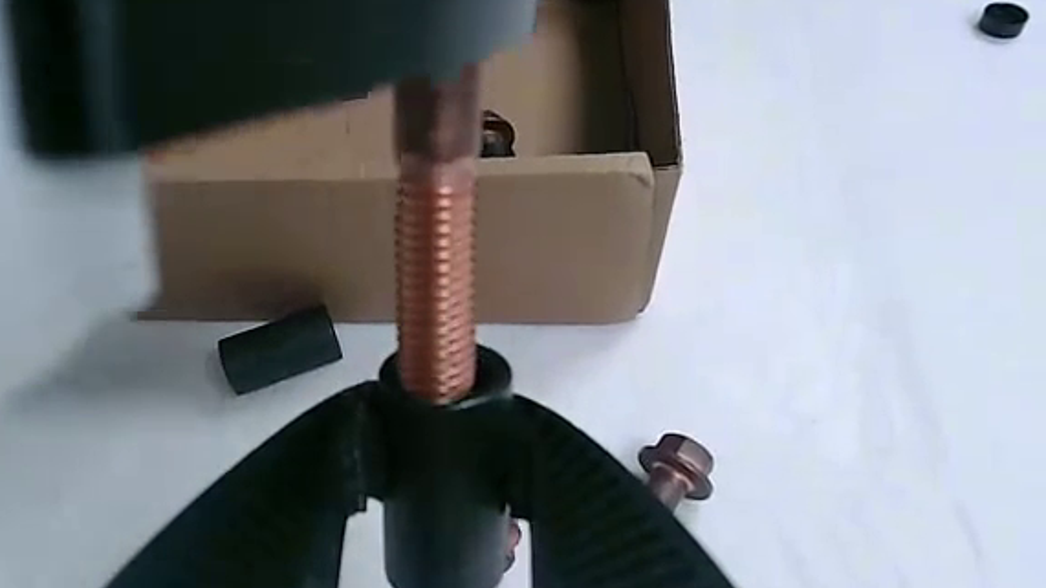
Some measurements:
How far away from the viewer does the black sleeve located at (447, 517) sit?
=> 0.124 m.
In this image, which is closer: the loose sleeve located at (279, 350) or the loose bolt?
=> The loose bolt.
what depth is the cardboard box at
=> 0.227 m.
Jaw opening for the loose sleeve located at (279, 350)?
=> 0.017 m.
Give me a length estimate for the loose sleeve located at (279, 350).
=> 0.034 m.
